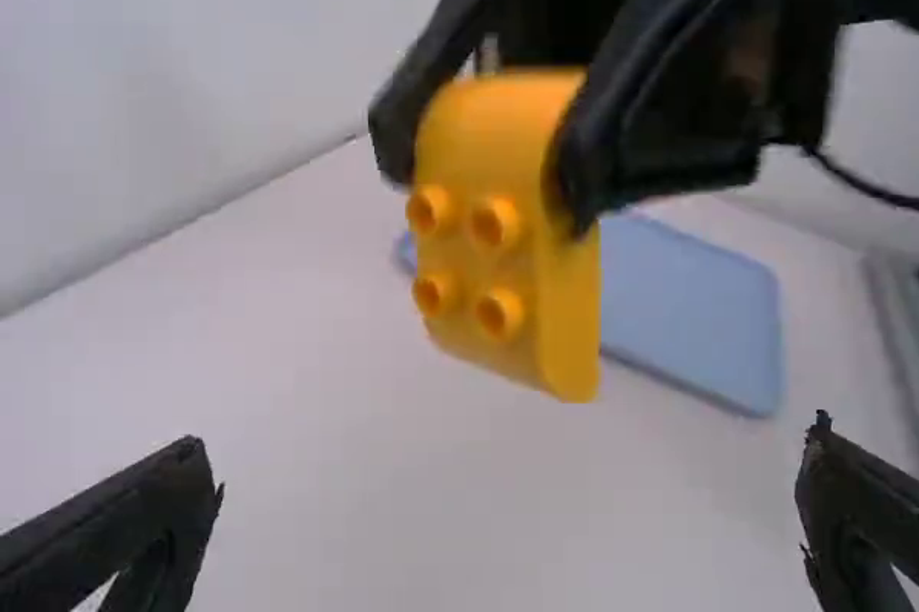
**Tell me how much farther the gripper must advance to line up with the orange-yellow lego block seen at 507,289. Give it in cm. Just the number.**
2.0

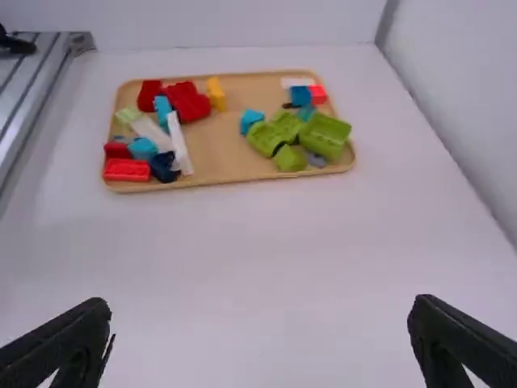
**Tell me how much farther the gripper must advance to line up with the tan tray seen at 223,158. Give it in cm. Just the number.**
39.5

